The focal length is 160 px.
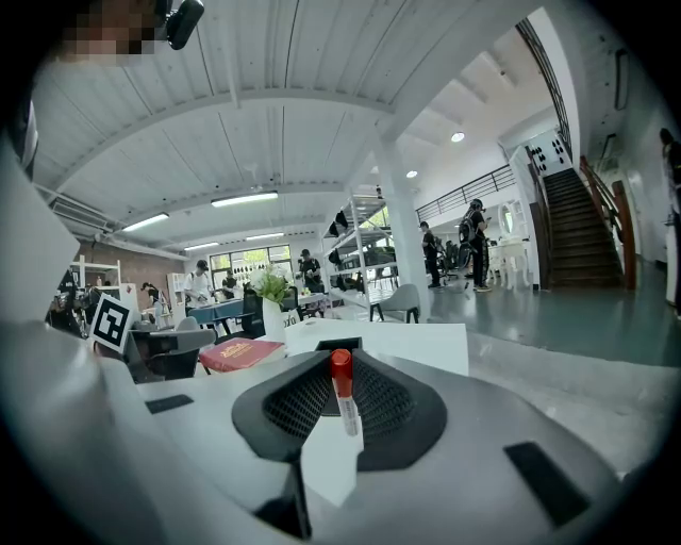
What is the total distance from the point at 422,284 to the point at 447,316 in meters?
0.59

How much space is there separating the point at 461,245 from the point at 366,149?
2214 millimetres

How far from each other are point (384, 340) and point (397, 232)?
1498 millimetres

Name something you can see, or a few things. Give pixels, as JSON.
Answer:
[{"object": "red-capped pen", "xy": [342, 395]}]

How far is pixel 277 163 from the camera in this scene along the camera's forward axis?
7.132ft

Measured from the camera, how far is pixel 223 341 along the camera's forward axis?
150.0 cm

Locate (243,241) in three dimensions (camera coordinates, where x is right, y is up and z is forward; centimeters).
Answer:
(-284.2, 89.4, 420.5)

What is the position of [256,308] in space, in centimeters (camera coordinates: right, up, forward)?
(-103.4, -44.4, 182.0)

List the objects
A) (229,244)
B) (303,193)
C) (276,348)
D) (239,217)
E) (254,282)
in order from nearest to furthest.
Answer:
(276,348) → (254,282) → (303,193) → (239,217) → (229,244)

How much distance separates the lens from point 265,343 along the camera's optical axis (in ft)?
1.62

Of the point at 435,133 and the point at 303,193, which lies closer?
the point at 303,193

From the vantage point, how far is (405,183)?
174.1 centimetres

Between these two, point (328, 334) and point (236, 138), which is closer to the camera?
point (328, 334)

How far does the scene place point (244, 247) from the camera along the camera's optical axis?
4.21m

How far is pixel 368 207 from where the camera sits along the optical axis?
215.1 cm

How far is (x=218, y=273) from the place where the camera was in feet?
13.33

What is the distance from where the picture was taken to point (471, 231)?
86.61 inches

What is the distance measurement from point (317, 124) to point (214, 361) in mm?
2445
